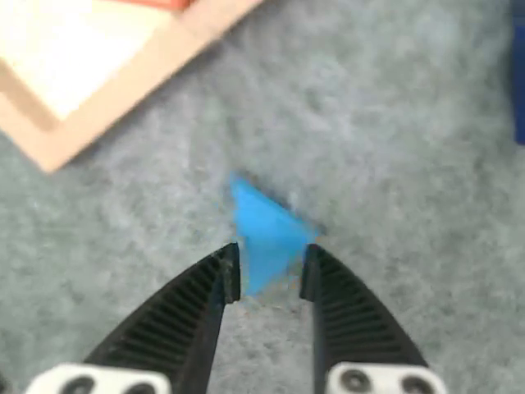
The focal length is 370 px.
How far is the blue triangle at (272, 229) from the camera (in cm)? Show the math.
True size ≈ 2.5 cm
Edge pixels: (237, 234), (308, 224)
Size in pixels = √((308 − 237)² + (234 − 224)²) = 72 px
Depth = focal length × true size / size in pixels = 370 × 2.5 / 72 = 12.8 cm
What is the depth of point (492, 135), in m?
0.120
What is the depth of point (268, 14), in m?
0.103
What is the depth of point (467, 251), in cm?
13.8
